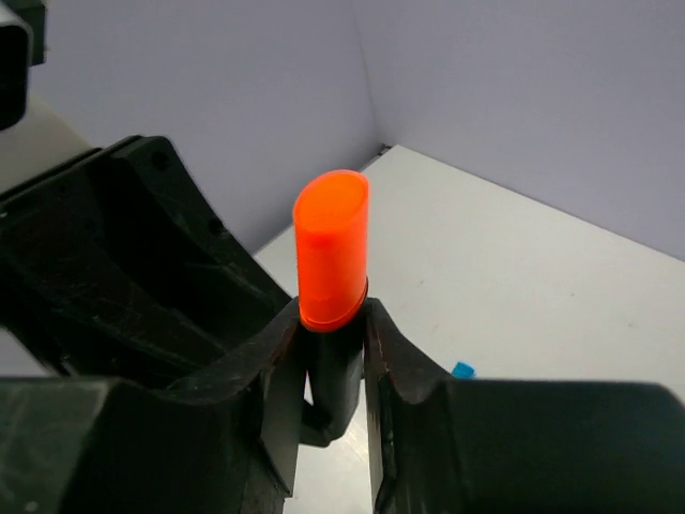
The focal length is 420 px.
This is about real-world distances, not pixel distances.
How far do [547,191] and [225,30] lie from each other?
59.5 centimetres

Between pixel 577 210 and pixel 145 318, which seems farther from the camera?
pixel 577 210

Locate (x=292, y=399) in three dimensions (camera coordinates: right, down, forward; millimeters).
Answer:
(-16, 39, 113)

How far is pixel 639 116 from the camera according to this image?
1.776ft

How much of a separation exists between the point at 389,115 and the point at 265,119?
0.292m

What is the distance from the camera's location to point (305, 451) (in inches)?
21.91

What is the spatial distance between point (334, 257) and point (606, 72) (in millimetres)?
594

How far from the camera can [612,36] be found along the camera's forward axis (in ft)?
1.666

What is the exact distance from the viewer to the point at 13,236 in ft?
0.391

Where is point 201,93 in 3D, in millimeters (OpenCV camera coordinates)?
(-239, -255, 665)

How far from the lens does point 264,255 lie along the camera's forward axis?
2.688 feet

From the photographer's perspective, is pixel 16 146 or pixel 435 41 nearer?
pixel 16 146

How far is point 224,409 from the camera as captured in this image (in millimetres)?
55

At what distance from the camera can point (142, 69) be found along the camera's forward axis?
0.588 meters

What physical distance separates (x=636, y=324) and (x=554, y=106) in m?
0.333

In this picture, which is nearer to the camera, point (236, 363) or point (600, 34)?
point (236, 363)

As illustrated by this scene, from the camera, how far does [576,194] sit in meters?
0.691

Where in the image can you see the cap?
(333, 246)
